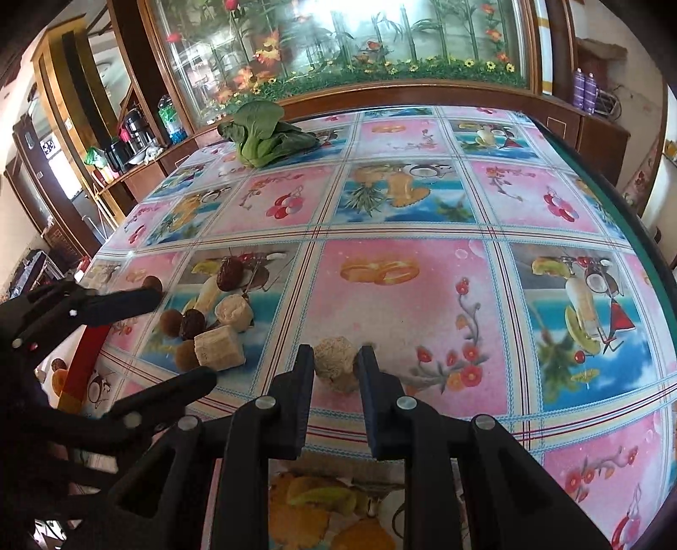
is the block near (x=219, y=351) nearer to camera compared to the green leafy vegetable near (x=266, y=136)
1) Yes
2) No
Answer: 1) Yes
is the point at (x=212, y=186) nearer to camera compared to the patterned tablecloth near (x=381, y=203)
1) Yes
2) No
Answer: 2) No
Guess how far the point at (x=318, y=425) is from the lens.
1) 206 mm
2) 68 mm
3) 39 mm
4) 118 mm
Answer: 4) 118 mm
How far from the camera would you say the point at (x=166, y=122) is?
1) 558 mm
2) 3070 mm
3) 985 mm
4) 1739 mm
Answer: 3) 985 mm
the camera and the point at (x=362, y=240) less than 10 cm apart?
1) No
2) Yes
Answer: 1) No
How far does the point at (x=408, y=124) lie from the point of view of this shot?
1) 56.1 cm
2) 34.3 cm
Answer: 2) 34.3 cm
